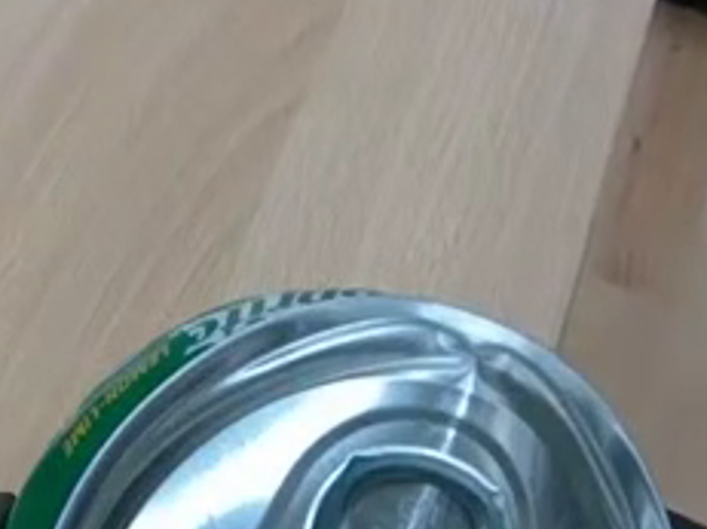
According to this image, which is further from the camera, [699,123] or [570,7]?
[699,123]

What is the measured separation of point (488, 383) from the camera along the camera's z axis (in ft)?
0.271

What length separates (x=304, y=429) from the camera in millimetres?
79

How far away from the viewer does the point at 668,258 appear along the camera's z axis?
0.422 metres

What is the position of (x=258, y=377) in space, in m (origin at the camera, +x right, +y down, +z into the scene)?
(-0.008, 0.009, 0.080)

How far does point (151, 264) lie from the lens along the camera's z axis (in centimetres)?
22.8

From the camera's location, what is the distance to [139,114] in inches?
9.68

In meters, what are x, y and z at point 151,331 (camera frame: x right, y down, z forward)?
(-0.046, 0.015, 0.220)

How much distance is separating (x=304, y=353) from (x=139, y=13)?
0.200 metres

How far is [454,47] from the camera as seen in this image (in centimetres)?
26.8

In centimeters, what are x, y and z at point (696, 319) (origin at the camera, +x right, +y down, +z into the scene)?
(13.4, 2.3, 41.0)

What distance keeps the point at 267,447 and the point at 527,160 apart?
7.36 inches

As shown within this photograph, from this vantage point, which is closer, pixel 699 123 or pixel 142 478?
pixel 142 478

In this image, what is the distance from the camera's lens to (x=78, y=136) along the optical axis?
9.47 inches

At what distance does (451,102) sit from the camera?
0.260 meters

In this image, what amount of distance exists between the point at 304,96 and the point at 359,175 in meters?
0.026

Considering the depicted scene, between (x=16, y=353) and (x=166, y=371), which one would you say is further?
(x=16, y=353)

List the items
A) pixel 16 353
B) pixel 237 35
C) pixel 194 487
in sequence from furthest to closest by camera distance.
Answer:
pixel 237 35, pixel 16 353, pixel 194 487

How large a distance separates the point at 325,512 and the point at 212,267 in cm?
15.7

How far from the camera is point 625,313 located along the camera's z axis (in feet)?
1.335

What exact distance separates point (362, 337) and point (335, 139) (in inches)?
6.77

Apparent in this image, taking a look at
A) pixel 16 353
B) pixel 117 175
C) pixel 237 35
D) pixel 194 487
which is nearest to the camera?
pixel 194 487

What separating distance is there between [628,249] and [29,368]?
279mm
